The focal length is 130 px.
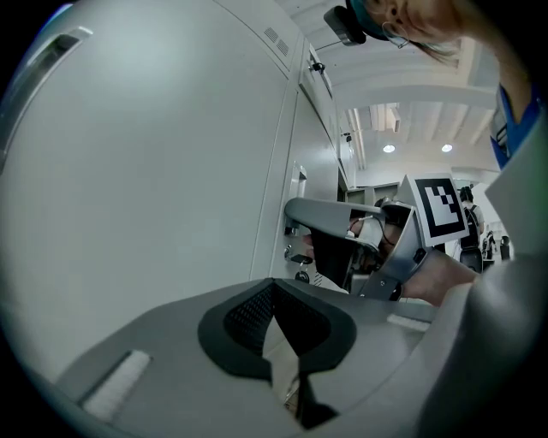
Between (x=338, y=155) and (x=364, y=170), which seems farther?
(x=364, y=170)

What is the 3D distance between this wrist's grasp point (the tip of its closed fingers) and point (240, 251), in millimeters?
45

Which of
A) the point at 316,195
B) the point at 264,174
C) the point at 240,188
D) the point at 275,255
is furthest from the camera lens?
the point at 316,195

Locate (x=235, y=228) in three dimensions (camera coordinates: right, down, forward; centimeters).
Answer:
(-3.3, 1.0, 10.9)

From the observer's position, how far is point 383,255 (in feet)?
0.337

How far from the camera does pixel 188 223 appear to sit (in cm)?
7.8

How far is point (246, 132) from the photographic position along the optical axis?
0.353ft

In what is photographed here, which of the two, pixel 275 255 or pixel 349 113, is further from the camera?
pixel 349 113

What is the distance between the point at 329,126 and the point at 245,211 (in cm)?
39.0

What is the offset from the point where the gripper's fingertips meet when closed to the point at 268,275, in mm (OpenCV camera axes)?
(-15, 16, 37)

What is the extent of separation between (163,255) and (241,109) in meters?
0.137

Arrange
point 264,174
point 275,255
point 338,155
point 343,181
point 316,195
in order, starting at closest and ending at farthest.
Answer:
point 264,174, point 275,255, point 316,195, point 338,155, point 343,181

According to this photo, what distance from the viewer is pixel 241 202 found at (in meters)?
0.111

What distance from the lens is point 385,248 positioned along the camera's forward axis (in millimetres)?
100

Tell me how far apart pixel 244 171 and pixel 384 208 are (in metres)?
0.129

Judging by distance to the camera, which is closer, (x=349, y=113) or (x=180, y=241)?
(x=180, y=241)

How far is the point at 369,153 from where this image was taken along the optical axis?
4.838 m

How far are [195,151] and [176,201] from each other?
0.037 m

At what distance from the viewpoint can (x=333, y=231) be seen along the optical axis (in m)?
0.115

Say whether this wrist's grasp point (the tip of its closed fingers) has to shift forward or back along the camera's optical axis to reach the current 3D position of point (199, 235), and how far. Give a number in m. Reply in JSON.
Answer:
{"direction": "back", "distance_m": 0.025}

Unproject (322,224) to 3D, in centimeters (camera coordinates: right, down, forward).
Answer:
(4.7, 0.7, 12.2)

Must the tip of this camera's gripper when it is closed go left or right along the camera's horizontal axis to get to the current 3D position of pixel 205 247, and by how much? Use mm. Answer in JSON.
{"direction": "left", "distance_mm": 59}

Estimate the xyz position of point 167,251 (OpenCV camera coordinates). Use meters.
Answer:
(-0.068, 0.022, 0.067)

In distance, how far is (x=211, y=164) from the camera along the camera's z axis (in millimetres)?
87

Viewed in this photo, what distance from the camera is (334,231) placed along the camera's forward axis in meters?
0.115

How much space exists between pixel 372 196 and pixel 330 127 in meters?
0.337

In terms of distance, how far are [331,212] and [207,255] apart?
115 mm
